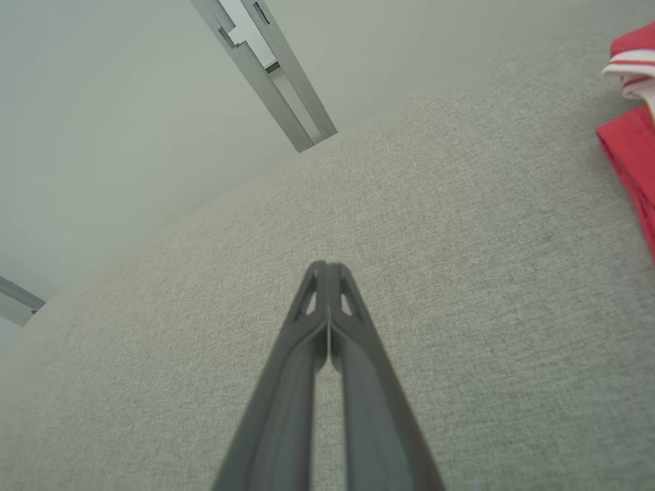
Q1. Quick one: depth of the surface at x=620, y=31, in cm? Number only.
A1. 24.7

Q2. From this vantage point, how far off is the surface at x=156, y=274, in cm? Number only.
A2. 36.1

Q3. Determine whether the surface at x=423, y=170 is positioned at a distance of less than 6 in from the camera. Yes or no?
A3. no

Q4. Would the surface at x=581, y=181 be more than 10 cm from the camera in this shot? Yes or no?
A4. yes

